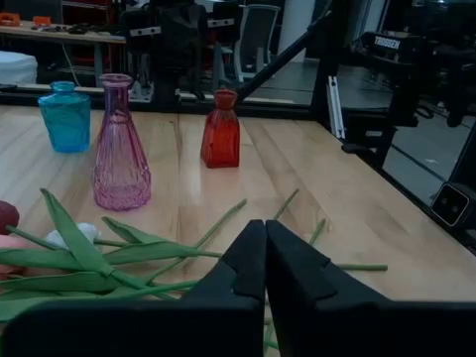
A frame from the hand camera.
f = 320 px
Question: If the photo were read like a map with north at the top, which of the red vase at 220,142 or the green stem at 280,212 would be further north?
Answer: the red vase

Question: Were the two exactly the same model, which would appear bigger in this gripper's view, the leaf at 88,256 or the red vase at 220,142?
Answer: the leaf

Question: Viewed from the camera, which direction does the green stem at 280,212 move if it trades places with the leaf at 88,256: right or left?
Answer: left

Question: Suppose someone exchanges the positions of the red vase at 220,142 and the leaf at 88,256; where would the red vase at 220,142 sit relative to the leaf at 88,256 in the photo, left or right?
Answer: left

